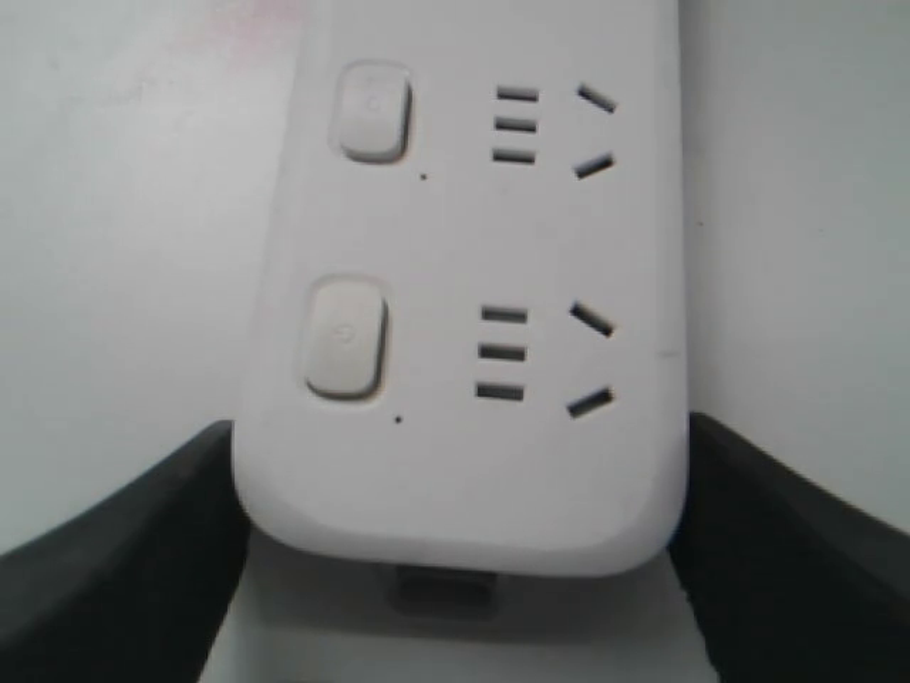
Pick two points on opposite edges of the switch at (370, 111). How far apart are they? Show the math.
Physical size ≈ 1.1 cm
Endpoints: (339, 108), (409, 116)
Size in pixels = √((409 - 339)² + (116 - 108)²) = 70 px
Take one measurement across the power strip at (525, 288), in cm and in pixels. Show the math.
Physical size ≈ 6.3 cm
Endpoints: (262, 288), (681, 288)
Size in pixels = 681 - 262 = 419 px
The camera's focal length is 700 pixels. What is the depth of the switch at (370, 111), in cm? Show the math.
Distance = focal length · physical size / size in pixels = 700 · 1.1 / 70 = 11.0 cm
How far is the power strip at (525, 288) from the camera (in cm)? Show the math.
Distance = focal length · physical size / size in pixels = 700 · 6.3 / 419 = 10.5 cm
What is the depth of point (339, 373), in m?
0.10
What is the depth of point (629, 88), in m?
0.11
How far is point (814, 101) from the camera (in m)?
0.16
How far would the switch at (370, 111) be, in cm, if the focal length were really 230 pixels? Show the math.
Distance = focal length · physical size / size in pixels = 230 · 1.1 / 70 = 3.6 cm
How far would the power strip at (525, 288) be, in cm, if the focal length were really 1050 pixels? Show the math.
Distance = focal length · physical size / size in pixels = 1050 · 6.3 / 419 = 15.8 cm
